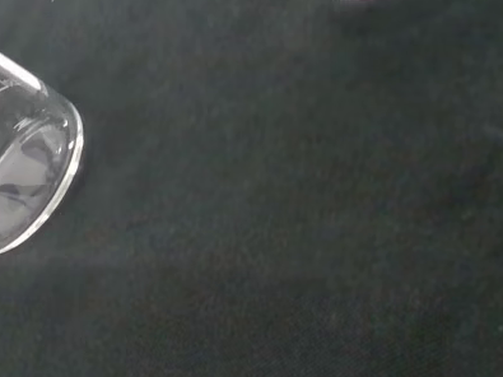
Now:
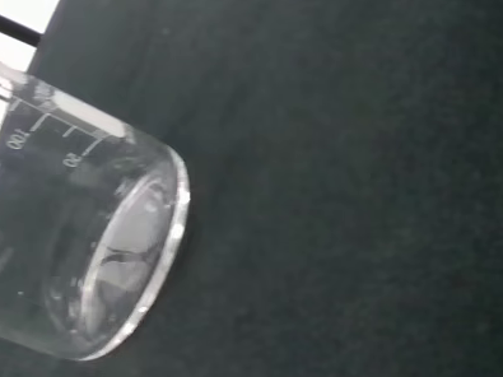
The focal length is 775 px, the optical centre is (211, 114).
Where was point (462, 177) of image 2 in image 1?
[295, 145]
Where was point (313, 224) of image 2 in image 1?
[192, 165]
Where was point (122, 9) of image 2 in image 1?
out of view
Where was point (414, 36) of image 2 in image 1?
[270, 51]
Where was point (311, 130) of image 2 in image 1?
[191, 102]
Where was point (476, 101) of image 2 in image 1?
[307, 100]
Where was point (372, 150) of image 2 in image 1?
[237, 122]
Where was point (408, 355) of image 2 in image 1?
[253, 244]
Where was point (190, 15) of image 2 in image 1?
out of view
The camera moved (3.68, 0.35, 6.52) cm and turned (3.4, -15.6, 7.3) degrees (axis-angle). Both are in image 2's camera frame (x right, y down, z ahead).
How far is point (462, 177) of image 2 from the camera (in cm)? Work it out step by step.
In image 1: (295, 145)
Lens distortion: small
Without the rotation = (295, 145) rotated by (-3.4, 15.6, -7.3) degrees = (528, 169)
Parallax in x = 528 - 462 = 66 px
Pixels from centre = 528 - 211 = 317 px
Depth = (focal length * move right - pixels from centre * move ahead) / parallax = (775 * 3.68 - 317 * 6.52) / 66 = (2852 - 2066.84) / 66 = 785.16 / 66 = 11.9 cm
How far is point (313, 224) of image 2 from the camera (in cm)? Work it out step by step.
In image 1: (192, 165)
Lens distortion: small
Without the rotation = (192, 165) rotated by (-3.4, 15.6, -7.3) degrees = (417, 202)
Parallax in x = 417 - 313 = 104 px
Pixels from centre = 417 - 211 = 206 px
Depth = (focal length * move right - pixels from centre * move ahead) / parallax = (775 * 3.68 - 206 * 6.52) / 104 = (2852 - 1343.12) / 104 = 1508.88 / 104 = 14.5 cm
